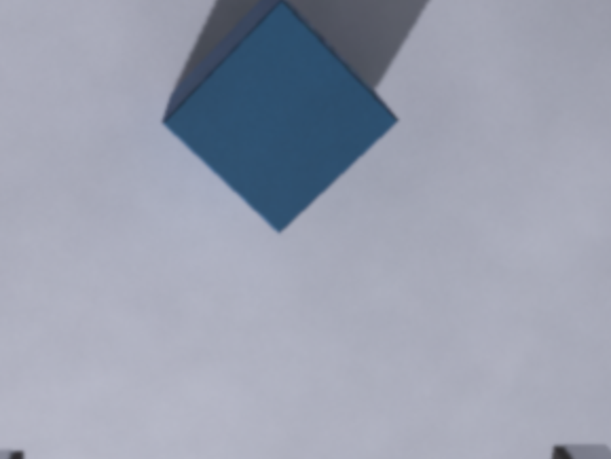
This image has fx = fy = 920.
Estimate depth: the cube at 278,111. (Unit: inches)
~8.0 inches
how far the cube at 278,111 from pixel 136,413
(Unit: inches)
~4.4 inches
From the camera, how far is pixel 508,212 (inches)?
~10.1 inches
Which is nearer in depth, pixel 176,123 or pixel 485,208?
pixel 176,123
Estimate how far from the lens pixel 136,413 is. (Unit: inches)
~10.5 inches
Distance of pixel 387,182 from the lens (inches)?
~9.9 inches
